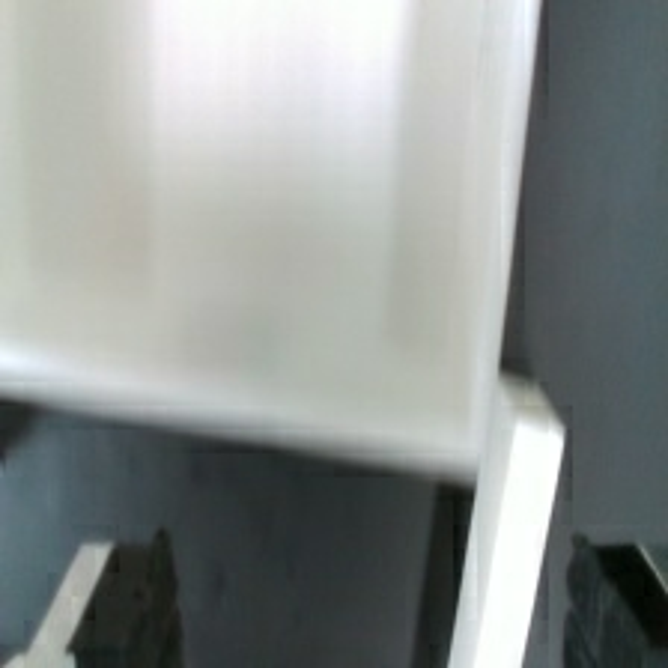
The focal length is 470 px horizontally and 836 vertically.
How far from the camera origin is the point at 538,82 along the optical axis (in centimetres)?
20.2

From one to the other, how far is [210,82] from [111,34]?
42mm

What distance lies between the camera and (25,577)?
0.243 m

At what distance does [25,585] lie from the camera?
243 mm

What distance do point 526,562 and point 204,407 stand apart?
0.499ft

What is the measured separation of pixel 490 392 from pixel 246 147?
0.429ft

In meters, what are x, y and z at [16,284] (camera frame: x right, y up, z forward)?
(-0.149, 0.011, 0.219)

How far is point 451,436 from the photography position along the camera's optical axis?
0.753ft

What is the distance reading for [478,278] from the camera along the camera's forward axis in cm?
21.6

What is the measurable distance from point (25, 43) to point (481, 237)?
0.204 metres

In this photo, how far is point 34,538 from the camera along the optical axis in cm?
23.9

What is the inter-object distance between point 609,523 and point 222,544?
0.195 metres

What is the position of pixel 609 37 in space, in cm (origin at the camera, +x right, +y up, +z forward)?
(11.4, 6.9, 19.8)

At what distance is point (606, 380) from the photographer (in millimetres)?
224

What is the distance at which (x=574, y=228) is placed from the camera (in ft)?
0.697

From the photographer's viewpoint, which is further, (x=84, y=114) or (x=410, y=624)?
(x=410, y=624)

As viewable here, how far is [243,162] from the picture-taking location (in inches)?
8.28

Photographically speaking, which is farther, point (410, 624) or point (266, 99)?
point (410, 624)

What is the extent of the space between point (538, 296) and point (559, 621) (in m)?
0.100

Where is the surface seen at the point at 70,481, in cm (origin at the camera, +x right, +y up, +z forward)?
(-13.3, -4.3, 23.4)
